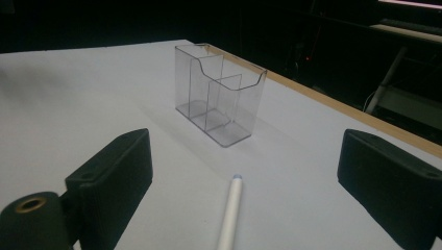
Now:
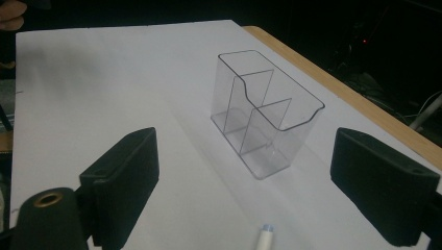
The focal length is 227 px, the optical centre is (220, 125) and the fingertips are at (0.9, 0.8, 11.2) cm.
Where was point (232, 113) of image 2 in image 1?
[194, 104]
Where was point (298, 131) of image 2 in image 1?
[250, 93]
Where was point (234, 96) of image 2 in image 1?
[192, 82]
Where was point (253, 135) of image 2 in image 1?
[214, 116]
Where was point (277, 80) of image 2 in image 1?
[228, 63]
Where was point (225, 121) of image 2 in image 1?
[189, 109]
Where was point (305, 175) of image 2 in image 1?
[266, 141]
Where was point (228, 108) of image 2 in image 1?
[190, 99]
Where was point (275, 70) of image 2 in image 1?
[225, 55]
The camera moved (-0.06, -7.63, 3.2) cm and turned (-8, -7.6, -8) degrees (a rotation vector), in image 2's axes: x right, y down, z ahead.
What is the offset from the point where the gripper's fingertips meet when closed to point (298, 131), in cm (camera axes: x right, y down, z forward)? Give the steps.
In image 1: (250, 93)
Lens distortion: small
Corrected for the turn = (250, 93) rotated by (8, 7.6, 8) degrees = (289, 65)
Shift in y = 65 − 131 = -66 px
Pixels from centre = 65 − 125 = -60 px
Depth = (focal length × move down − pixels from centre × move ahead) ÷ shift = (227 × (-7.63) − (-60) × 3.2) ÷ (-66) = (-1732.01 − (-192)) ÷ (-66) = -1540.01 ÷ (-66) = 23.3 cm
Right of the camera = (x − centre x) × depth ÷ focal length = (298 − 220) × 23.3 ÷ 227 = 8.0 cm
Down from the camera = (y − centre y) × depth ÷ focal length = (131 − 125) × 23.3 ÷ 227 = 0.6 cm
From the fingertips = (right, down, depth) − fingertips = (8.0, 0.6, 23.3) − (0.9, 0.8, 11.2) = (7.1, -0.2, 12.1) cm
If I closed now, would that point be between the fingertips? no
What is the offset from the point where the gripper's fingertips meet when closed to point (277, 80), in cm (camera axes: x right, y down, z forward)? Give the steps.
In image 1: (228, 63)
Lens distortion: small
Corrected for the turn = (228, 63) rotated by (8, 7.6, 8) degrees = (271, 30)
Shift in y = 30 − 80 = -50 px
Pixels from centre = 30 − 125 = -95 px
Depth = (focal length × move down − pixels from centre × move ahead) ÷ shift = (227 × (-7.63) − (-95) × 3.2) ÷ (-50) = (-1732.01 − (-304)) ÷ (-50) = -1428.01 ÷ (-50) = 28.6 cm
Right of the camera = (x − centre x) × depth ÷ focal length = (277 − 220) × 28.6 ÷ 227 = 7.2 cm
Down from the camera = (y − centre y) × depth ÷ focal length = (80 − 125) × 28.6 ÷ 227 = -5.7 cm
From the fingertips = (right, down, depth) − fingertips = (7.2, -5.7, 28.6) − (0.9, 0.8, 11.2) = (6.3, -6.5, 17.4) cm
If I closed now, would that point be between the fingertips? no
